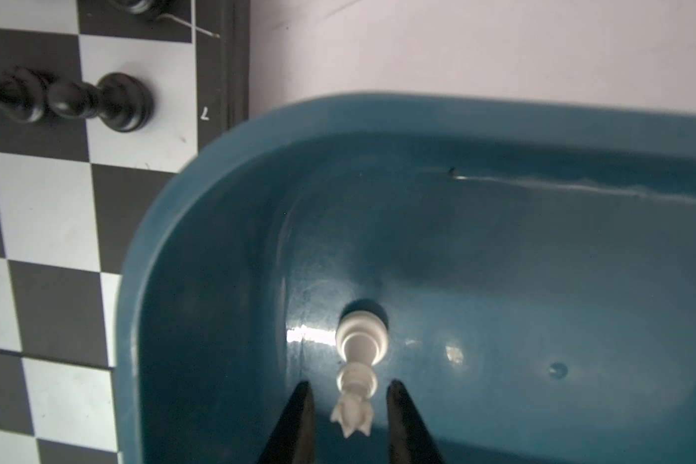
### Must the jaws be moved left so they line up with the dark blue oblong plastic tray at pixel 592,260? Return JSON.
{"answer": false}

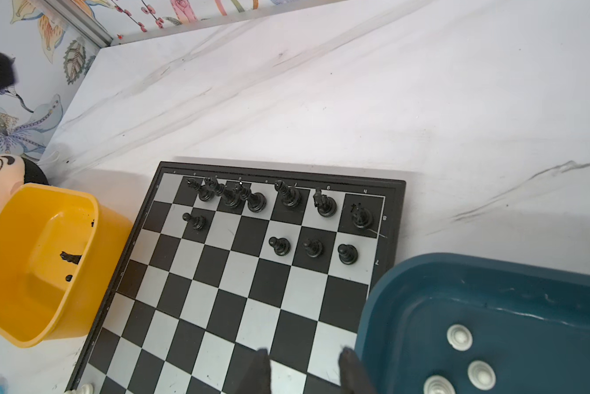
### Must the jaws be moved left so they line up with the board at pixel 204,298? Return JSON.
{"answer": true}

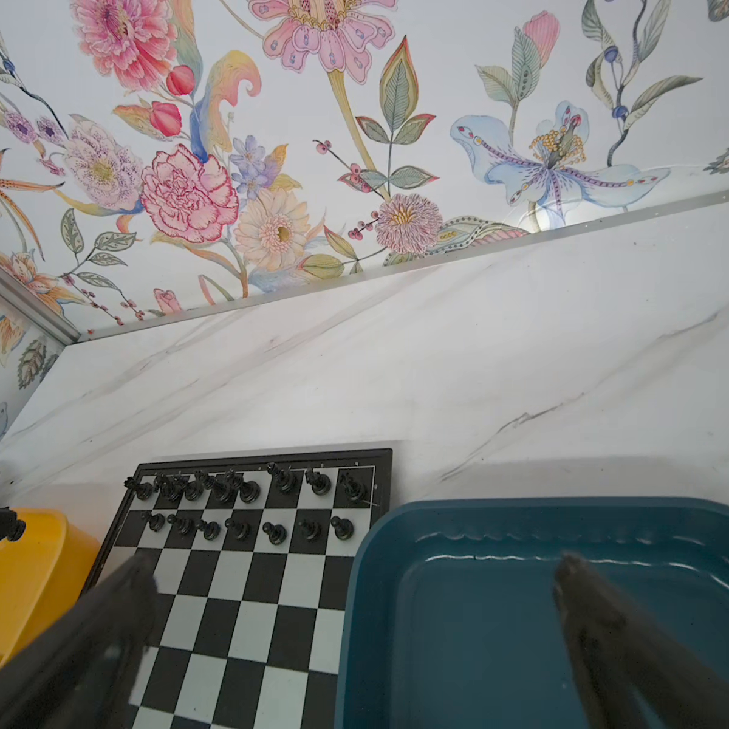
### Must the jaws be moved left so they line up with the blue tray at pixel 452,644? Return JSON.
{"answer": false}

